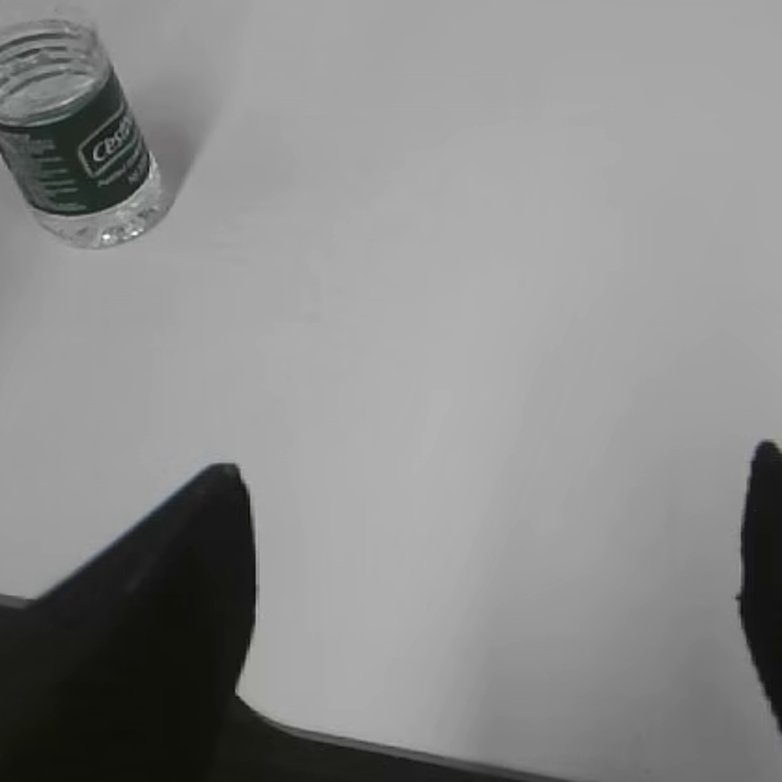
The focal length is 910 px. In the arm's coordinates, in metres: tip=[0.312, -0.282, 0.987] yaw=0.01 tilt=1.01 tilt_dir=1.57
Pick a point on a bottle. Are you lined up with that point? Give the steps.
Bottle: at (15, 41)
Going straight down, the gripper lands at: (481, 768)
Offset right in the picture ≈ -0.176 m
Offset up in the picture ≈ 0.242 m
Picture right, in the arm's axes = (cos(yaw), sin(yaw)) = (cos(0.01), sin(0.01)) = (1.000, 0.010)
Picture up, in the arm's axes = (-sin(yaw), cos(yaw)) = (-0.010, 1.000)
Move = offset right × picture right + offset up × picture up = -0.176 × (1.000, 0.010) + 0.242 × (-0.010, 1.000) = (-0.178, 0.240) m
New position = tip + move = (0.312, -0.282) + (-0.178, 0.240) = (0.134, -0.042) m
Distance to move = √((-0.178)² + 0.240²) = 0.299 m
Lined up (within 0.02 m)? 0.299 ≥ 0.02, so no
